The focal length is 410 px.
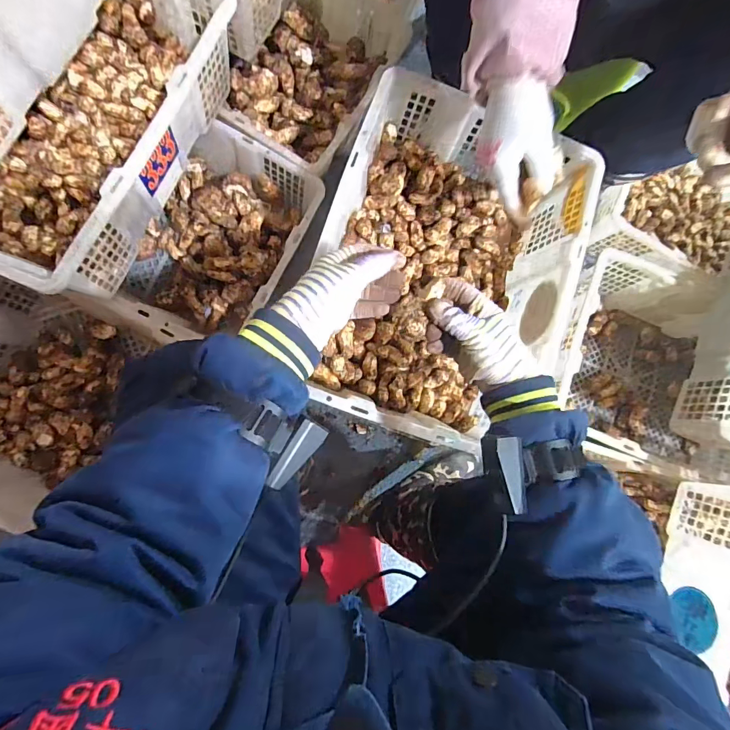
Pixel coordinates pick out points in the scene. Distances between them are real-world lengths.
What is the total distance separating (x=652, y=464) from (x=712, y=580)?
197mm

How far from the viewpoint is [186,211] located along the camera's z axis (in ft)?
2.616

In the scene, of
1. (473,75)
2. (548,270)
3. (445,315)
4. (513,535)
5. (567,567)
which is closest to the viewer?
(567,567)

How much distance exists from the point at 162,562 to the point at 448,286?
13.95 inches

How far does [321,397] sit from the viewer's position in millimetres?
529

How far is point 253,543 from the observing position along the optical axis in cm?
40.9

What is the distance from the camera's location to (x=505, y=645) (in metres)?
0.347

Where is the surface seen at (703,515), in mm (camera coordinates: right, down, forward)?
(575, 257, 705)

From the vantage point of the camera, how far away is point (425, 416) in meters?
0.663

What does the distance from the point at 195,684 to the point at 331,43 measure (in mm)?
1029

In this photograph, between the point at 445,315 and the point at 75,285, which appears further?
the point at 75,285

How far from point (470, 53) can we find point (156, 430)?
19.65 inches

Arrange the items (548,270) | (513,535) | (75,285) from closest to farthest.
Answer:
1. (513,535)
2. (75,285)
3. (548,270)

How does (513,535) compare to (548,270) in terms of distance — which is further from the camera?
(548,270)

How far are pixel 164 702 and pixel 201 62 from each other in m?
0.699

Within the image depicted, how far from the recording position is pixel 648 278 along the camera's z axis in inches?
33.60

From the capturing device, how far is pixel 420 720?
0.228 m

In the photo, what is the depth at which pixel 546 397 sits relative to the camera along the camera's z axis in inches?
16.01

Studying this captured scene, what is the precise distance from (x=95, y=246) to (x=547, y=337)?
63.0cm

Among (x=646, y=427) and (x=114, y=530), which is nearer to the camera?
(x=114, y=530)

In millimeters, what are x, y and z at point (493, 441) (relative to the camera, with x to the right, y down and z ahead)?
(114, 67, 366)

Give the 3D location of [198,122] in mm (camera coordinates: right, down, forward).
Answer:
(-267, -388, 664)

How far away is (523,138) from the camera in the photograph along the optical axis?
0.474 m
